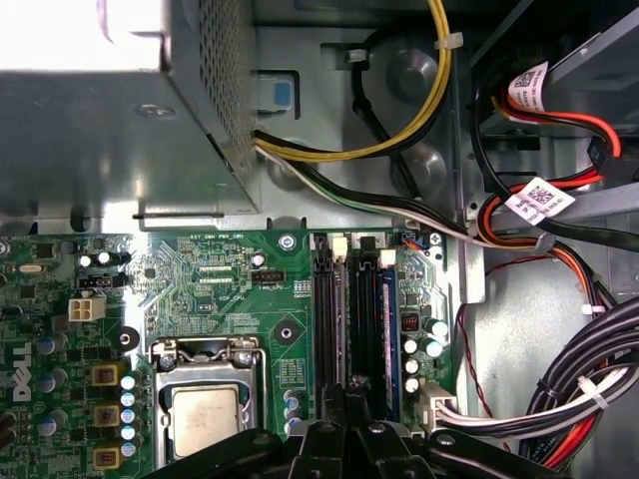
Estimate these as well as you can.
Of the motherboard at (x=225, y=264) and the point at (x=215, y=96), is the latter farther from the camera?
No
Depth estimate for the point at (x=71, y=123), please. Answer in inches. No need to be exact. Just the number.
3
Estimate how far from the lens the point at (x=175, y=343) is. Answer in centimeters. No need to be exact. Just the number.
18
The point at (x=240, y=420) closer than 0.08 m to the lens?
No
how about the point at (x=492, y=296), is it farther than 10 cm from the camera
Yes
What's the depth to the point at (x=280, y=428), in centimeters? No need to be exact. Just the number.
19
